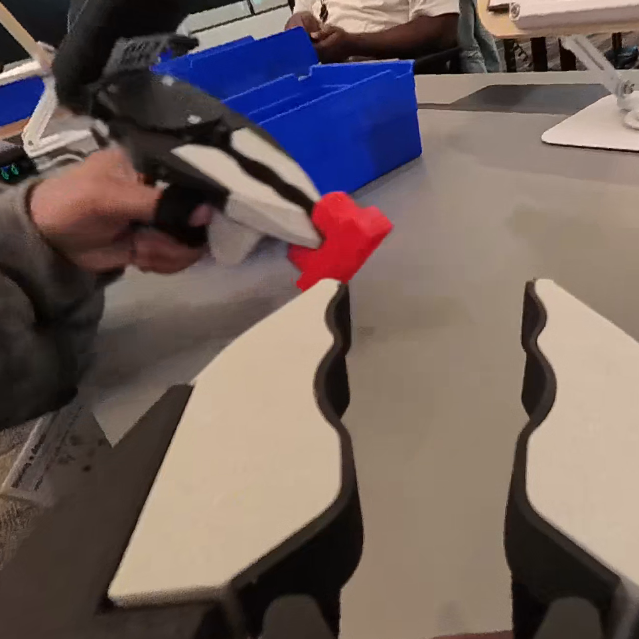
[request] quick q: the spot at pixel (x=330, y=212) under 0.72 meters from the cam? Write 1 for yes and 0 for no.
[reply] 1
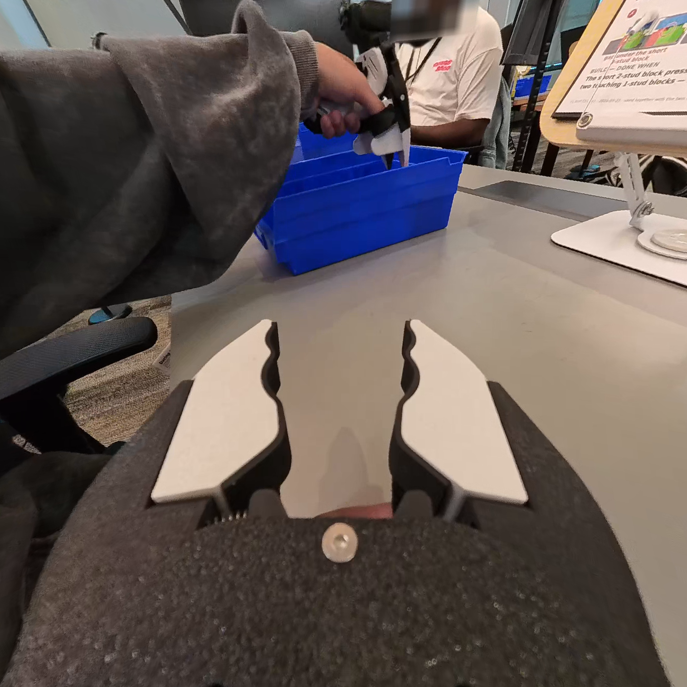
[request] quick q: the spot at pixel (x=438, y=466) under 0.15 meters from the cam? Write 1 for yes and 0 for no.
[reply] 1
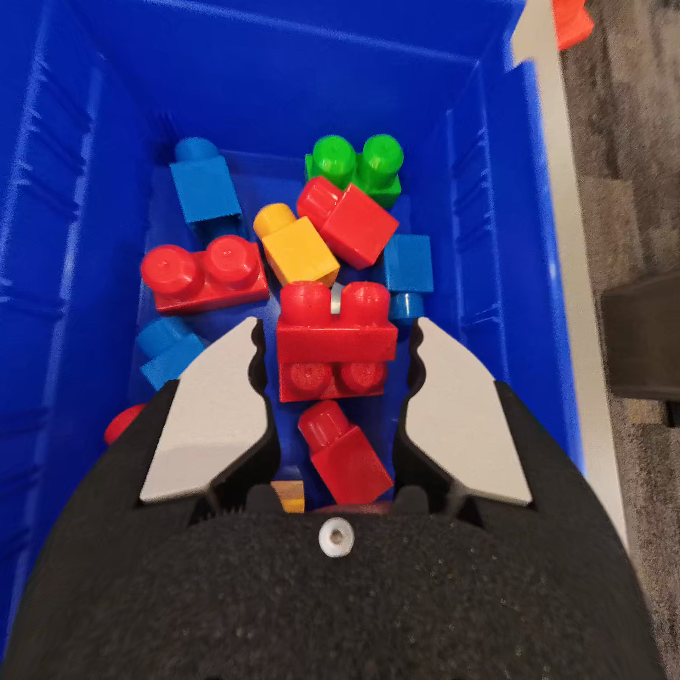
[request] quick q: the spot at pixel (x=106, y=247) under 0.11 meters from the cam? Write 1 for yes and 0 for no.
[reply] 0
